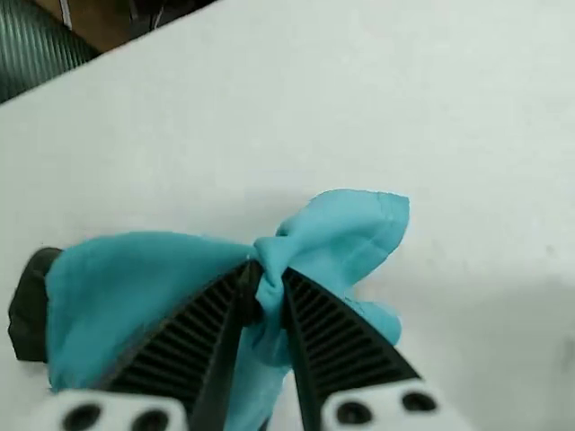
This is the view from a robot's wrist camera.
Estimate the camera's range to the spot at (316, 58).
Approx. 36 centimeters
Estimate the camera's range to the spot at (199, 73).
Approx. 38 centimeters
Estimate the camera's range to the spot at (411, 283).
Approx. 30 centimeters
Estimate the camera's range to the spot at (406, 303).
Approx. 30 centimeters
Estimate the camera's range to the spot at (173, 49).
Approx. 39 centimeters
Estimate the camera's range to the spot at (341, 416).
Approx. 7 centimeters
